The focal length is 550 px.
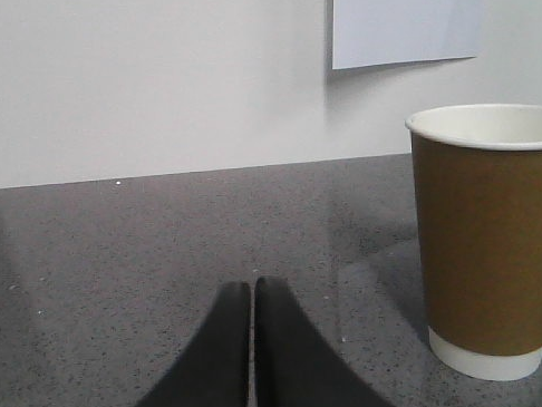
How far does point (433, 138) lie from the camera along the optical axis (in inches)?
10.31

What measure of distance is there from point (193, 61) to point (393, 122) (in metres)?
0.26

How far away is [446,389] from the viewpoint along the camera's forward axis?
0.29 meters

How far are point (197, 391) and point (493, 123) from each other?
0.943ft

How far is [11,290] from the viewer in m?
0.42

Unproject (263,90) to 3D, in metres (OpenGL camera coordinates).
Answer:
(-0.009, 0.135, -0.654)

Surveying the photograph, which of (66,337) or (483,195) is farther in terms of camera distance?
(66,337)

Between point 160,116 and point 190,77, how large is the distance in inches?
2.34

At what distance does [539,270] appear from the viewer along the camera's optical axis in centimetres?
26.8

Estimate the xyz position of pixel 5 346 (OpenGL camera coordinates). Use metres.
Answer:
(-0.168, -0.090, -0.348)

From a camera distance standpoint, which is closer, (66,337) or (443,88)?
(66,337)

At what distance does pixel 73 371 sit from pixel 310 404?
0.932 feet

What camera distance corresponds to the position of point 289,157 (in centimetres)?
68.8

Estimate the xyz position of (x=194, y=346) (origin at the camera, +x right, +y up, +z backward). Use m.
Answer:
(-0.012, -0.023, -0.088)

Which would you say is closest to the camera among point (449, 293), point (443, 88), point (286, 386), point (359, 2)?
point (286, 386)

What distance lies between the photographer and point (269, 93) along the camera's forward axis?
656 millimetres

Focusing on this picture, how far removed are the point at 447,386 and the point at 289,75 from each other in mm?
438

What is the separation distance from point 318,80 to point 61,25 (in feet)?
0.99

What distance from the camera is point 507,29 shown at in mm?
664

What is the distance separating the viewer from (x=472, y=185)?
255 mm

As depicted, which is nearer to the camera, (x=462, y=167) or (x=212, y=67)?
(x=462, y=167)

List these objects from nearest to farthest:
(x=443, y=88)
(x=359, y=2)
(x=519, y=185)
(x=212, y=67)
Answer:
1. (x=519, y=185)
2. (x=359, y=2)
3. (x=212, y=67)
4. (x=443, y=88)

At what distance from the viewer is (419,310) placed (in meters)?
0.37
